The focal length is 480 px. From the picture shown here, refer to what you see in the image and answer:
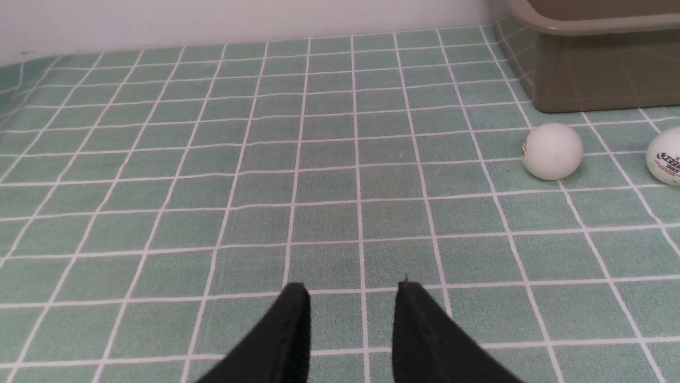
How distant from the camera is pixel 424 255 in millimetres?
306

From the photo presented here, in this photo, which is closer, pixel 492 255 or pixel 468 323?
pixel 468 323

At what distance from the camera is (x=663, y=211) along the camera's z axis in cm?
32.1

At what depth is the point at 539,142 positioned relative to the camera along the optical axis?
0.334 meters

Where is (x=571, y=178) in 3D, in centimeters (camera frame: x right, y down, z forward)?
(16.7, -1.4, 35.0)

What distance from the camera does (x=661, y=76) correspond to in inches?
14.96

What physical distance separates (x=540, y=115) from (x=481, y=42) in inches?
5.67

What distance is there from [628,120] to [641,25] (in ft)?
0.321

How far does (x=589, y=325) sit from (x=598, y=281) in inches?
1.31

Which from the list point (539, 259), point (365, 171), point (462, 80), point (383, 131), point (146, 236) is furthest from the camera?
point (462, 80)

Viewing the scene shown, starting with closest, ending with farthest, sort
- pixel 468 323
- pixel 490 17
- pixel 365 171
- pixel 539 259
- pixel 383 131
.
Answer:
pixel 468 323
pixel 539 259
pixel 365 171
pixel 383 131
pixel 490 17

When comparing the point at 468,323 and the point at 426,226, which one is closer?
the point at 468,323

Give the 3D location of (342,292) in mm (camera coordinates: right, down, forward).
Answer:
(0, 57, 288)

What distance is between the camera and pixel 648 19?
32.7 centimetres

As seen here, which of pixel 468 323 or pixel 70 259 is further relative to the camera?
pixel 70 259

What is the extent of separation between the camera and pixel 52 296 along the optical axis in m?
0.300

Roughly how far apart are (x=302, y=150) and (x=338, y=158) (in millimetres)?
32

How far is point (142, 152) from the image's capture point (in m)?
0.407

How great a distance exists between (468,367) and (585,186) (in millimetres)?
307

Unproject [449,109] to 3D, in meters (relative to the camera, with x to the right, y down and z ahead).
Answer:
(0.095, -0.078, 0.427)

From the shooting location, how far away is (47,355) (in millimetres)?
269

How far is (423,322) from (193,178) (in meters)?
0.316

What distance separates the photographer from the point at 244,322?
0.278 metres
